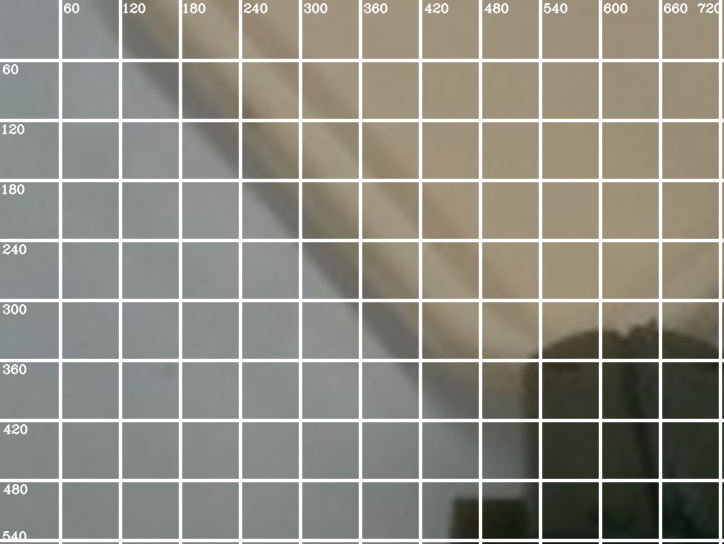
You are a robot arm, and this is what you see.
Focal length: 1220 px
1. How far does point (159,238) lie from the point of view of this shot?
124 millimeters
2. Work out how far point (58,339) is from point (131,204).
15 millimeters
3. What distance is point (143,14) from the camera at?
135 millimeters
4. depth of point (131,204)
126 millimeters
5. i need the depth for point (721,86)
123 millimeters
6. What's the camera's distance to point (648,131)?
116 millimeters
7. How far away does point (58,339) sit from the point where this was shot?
121 millimeters
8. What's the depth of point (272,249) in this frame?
122 millimeters
